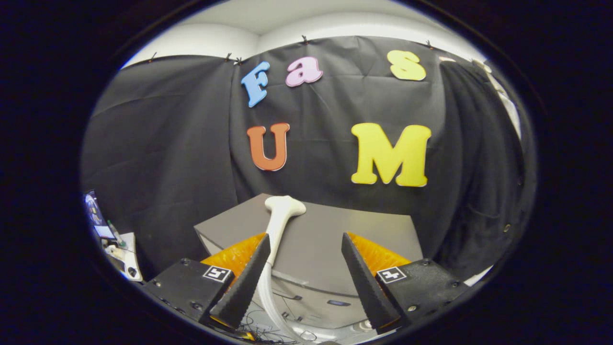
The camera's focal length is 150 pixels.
grey worktop pixel: 335,235
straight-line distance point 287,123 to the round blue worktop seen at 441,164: Round blue worktop not visible.
point 292,283 range from camera: 0.187 m.
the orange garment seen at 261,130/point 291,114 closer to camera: Not in frame.
point 400,183 distance from lens: 0.610 m.
